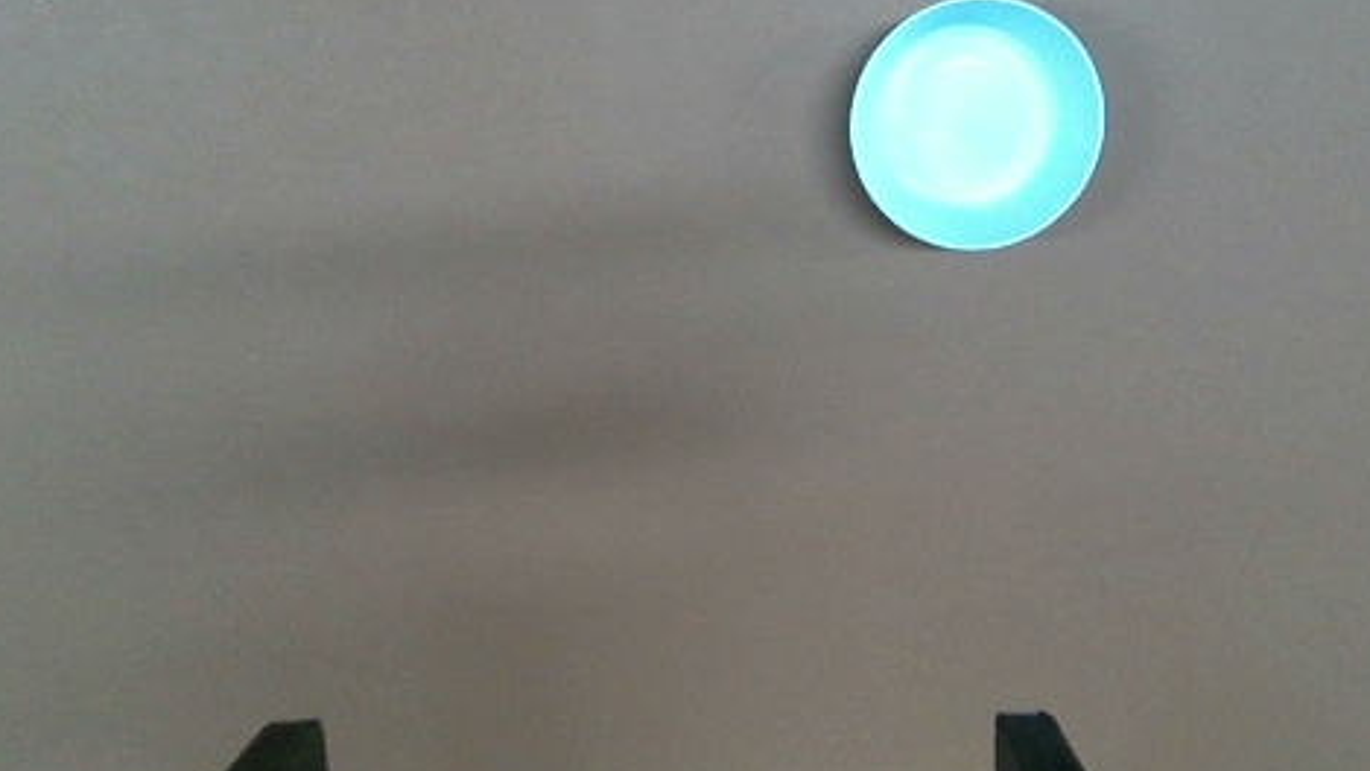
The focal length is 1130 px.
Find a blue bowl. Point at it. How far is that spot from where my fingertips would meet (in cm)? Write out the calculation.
Where the fingertips would meet: pixel (663, 734), depth ≈ 16.4 cm
Blue bowl: pixel (974, 124), depth ≈ 56.9 cm
Forward = object depth - fingertip depth = 56.9 - 16.4 = 40.5 cm
Right of the fingertips ≈ 13.0 cm
Down from the fingertips ≈ -16.0 cm
Distance = √(forward² + right² + down²) = √(40.5² + 13.0² + (-16.0)²) = 45.4 cm
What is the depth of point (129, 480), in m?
0.652
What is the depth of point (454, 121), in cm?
58.7
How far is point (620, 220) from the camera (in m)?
0.595
